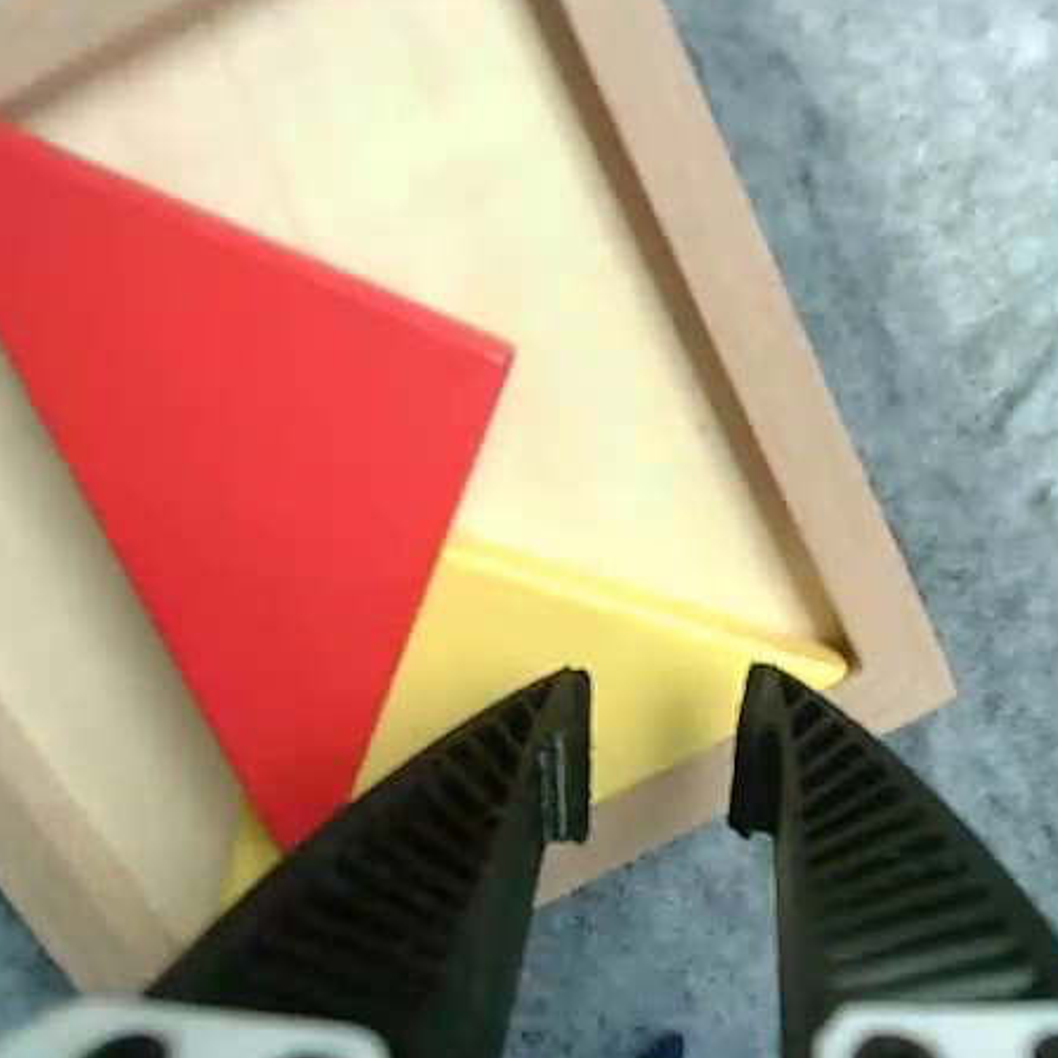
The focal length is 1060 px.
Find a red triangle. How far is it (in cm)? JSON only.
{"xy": [265, 419], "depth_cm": 11.6}
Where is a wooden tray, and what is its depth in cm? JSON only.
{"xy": [464, 116], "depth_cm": 12.2}
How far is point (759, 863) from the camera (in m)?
0.15
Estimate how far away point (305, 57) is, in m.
0.12
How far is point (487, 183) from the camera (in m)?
0.12
